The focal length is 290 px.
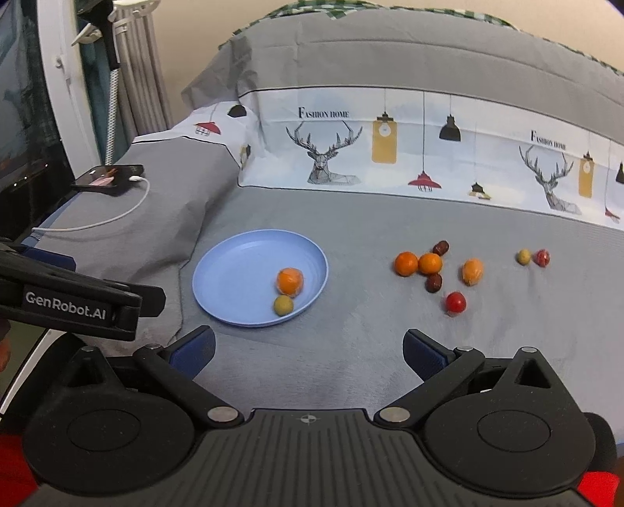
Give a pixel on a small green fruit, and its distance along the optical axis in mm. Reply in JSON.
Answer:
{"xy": [283, 305], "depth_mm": 365}

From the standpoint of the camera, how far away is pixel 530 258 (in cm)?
40.3

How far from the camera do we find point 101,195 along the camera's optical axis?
0.363 metres

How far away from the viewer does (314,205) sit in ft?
1.915

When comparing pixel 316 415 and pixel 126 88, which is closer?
pixel 316 415

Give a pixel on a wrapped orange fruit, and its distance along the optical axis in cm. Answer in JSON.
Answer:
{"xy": [289, 282], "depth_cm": 38.0}

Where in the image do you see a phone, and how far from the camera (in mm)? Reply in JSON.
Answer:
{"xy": [109, 176], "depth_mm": 384}

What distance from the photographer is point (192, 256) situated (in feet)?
1.572

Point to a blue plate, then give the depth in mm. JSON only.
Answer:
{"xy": [242, 273], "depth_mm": 432}

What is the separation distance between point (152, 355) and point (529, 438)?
0.106 metres

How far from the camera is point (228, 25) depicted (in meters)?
0.713

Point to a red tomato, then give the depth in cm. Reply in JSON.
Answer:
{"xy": [455, 302], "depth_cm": 34.4}

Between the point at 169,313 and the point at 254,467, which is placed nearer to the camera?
the point at 254,467

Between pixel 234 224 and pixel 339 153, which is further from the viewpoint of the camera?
pixel 339 153

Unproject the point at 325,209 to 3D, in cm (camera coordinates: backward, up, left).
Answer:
(-57.1, 10.4, -2.9)

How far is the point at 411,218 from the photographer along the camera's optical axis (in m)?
0.529

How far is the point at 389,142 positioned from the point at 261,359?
1.889ft

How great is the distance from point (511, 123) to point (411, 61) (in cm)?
29.2

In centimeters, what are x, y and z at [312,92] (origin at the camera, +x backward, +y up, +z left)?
(-63.8, 42.0, -0.4)

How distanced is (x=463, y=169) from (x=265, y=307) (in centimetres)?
57.0

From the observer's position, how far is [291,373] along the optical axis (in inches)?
12.24

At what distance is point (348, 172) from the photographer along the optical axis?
26.38 inches
